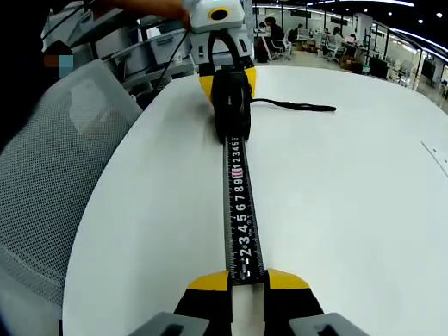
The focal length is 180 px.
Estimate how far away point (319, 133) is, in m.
0.235
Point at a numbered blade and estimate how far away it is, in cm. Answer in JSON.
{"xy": [244, 257], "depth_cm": 12.3}
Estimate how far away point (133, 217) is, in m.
0.160
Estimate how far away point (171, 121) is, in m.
0.285
